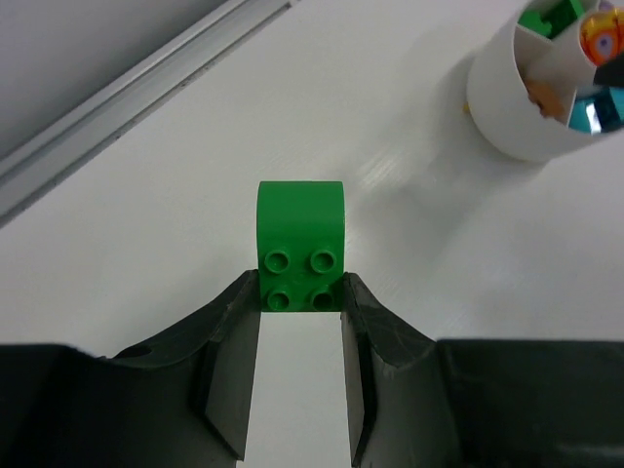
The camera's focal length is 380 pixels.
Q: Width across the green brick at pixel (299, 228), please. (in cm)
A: 3.0 cm
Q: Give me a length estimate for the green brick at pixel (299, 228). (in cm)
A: 4.8 cm
